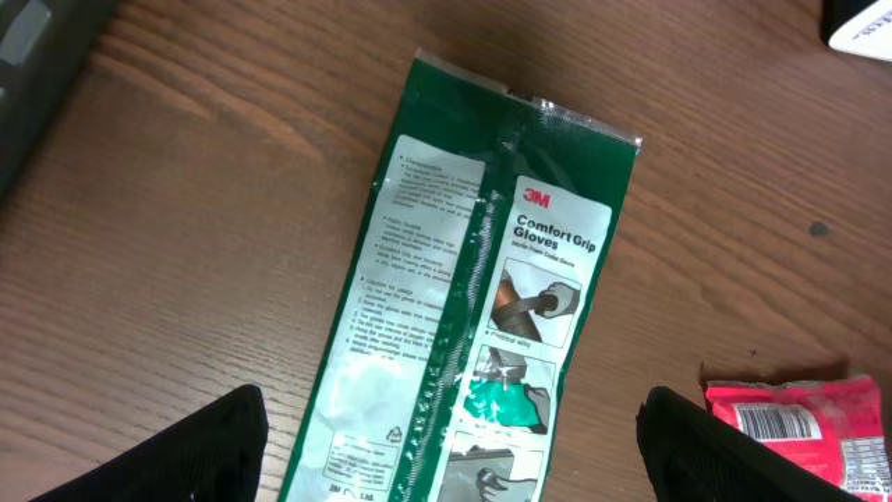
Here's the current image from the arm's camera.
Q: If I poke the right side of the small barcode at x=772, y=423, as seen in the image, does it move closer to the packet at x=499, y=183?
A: yes
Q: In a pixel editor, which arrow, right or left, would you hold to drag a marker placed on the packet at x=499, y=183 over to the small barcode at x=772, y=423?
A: right
